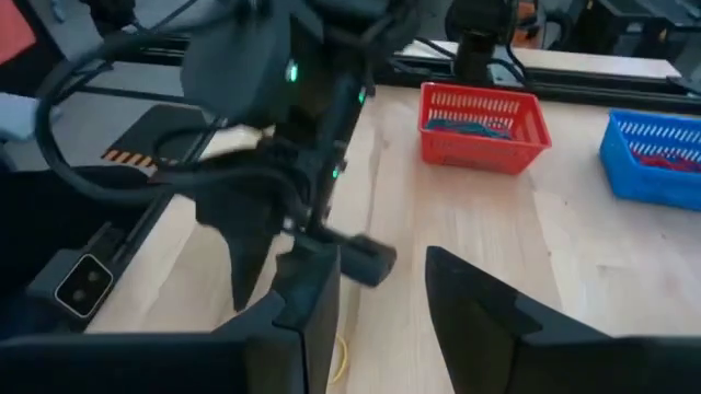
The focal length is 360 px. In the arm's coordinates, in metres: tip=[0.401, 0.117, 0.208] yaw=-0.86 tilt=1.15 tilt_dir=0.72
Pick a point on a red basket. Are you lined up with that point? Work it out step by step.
Red basket: pixel (454, 103)
Where the gripper would land if lowered vertically: below the image
Error right in the image ≈ 0.126 m
Error up in the image ≈ 0.377 m
Image right, in the arm's axes = (cos(yaw), sin(yaw)) = (cos(-0.86), sin(-0.86)) = (0.652, -0.758)
Image up, in the arm's axes = (-sin(yaw), cos(yaw)) = (0.758, 0.652)
Move = error right * image right + error up * image up = 0.126 * (0.652, -0.758) + 0.377 * (0.758, 0.652) = (0.368, 0.150) m
New position = tip + move = (0.401, 0.117) + (0.368, 0.150) = (0.769, 0.267) m
Length of the move = sqrt(0.368^2 + 0.150^2) = 0.397 m
Lined up (within 0.02 m)? 0.397 >= 0.02, so no
